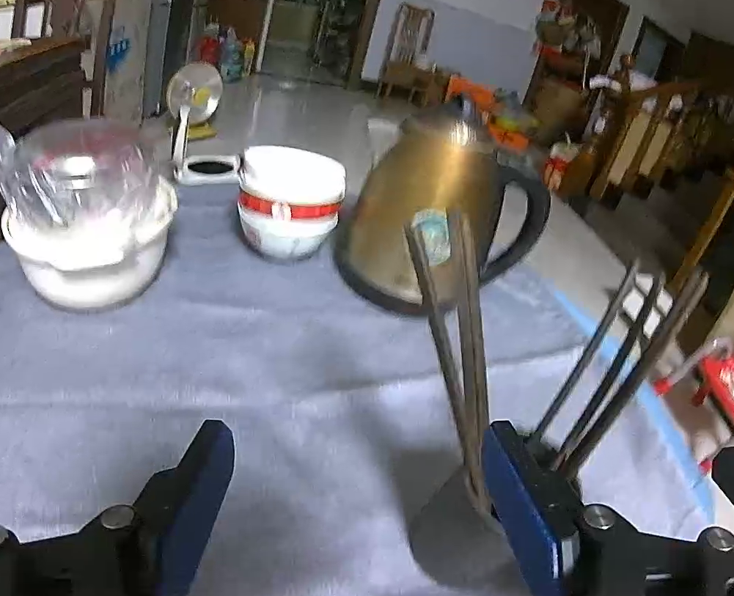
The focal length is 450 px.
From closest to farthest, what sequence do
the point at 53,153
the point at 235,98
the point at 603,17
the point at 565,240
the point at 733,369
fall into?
the point at 53,153
the point at 733,369
the point at 565,240
the point at 235,98
the point at 603,17

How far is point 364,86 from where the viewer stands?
14.026ft

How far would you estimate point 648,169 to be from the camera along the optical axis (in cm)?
279.3

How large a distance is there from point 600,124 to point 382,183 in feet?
9.859

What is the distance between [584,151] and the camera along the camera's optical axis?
2.859m

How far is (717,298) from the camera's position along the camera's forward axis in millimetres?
1758

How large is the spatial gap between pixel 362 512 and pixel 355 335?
0.189 meters

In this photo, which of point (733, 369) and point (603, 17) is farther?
point (603, 17)

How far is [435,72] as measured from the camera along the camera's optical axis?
395.8 cm

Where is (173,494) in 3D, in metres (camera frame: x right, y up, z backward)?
(-0.038, -0.039, -0.077)

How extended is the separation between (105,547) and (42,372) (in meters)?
0.335

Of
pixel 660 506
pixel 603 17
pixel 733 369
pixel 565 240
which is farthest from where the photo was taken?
pixel 603 17

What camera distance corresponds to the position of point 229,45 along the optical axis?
3.360 metres

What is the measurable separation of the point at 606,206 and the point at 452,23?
2469mm

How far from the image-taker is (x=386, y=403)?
384mm

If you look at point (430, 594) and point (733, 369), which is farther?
point (733, 369)

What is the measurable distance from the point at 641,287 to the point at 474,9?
138.28 inches

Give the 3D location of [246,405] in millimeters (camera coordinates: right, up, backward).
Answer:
(-97, -86, -346)

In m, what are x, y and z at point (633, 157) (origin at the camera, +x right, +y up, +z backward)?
(1.913, 1.015, -2.724)

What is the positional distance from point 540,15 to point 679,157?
7.436 feet

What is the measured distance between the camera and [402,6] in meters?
3.704

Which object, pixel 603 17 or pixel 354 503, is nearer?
pixel 354 503

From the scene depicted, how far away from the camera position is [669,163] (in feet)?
9.089
